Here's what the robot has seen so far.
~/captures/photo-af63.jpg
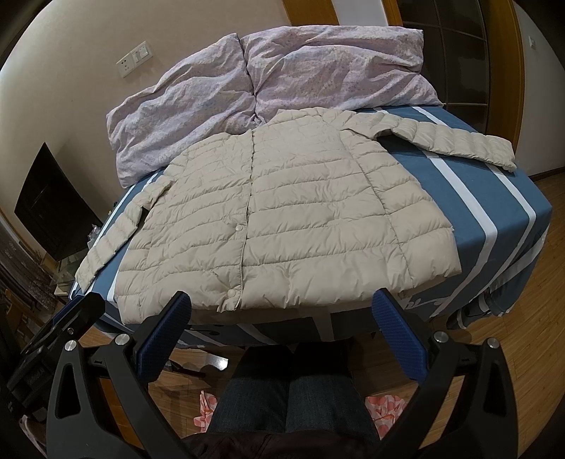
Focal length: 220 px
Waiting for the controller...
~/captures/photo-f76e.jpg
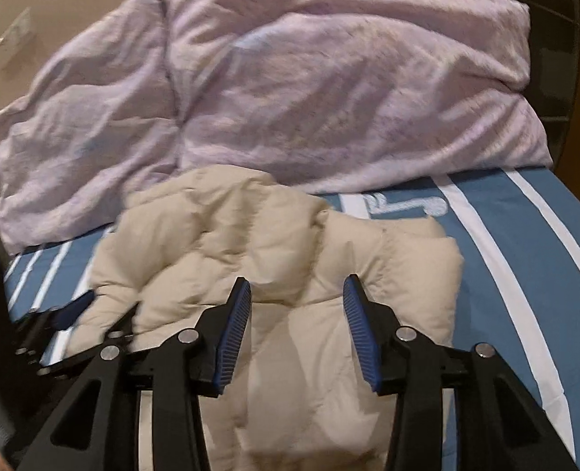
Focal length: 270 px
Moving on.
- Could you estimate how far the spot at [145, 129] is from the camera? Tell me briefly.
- 35 centimetres.
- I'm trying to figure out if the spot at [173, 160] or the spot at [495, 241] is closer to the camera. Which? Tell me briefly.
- The spot at [495, 241] is in front.
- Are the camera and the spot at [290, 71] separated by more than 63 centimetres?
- No.
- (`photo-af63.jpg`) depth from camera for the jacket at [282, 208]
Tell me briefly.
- Its depth is about 31 centimetres.
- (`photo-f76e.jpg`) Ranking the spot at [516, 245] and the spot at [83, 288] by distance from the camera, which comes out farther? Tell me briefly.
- The spot at [83, 288], by depth.
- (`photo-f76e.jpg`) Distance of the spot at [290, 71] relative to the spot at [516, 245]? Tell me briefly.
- The distance is about 32 centimetres.
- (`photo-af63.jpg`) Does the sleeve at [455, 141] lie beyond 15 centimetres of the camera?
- Yes.
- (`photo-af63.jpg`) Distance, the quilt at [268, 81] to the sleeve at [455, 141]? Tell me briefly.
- That's roughly 53 centimetres.
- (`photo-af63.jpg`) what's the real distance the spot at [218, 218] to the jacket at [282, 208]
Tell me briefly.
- 10 centimetres or so.
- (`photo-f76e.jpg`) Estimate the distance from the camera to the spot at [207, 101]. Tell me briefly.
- Looks like 31 centimetres.
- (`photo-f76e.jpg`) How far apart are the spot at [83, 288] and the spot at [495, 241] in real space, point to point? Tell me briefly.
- Just about 53 centimetres.
